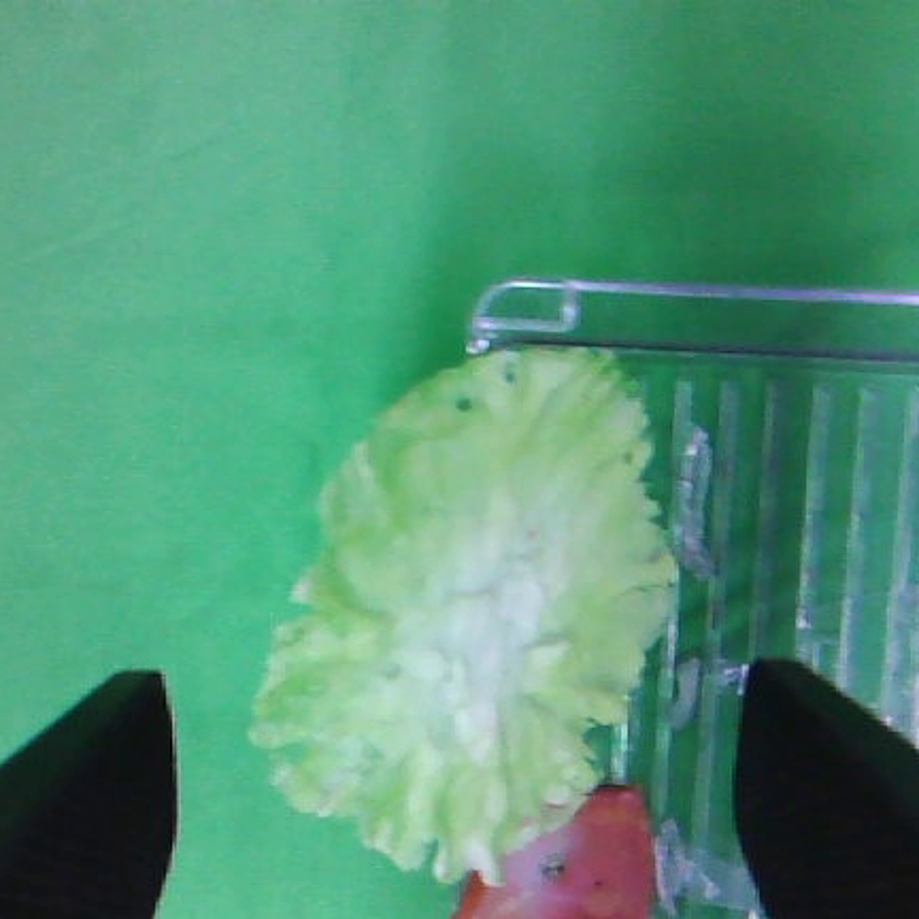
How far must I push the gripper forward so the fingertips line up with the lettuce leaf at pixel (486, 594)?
The lettuce leaf at pixel (486, 594): 0.093 meters.

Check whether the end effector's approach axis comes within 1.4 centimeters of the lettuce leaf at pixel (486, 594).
no

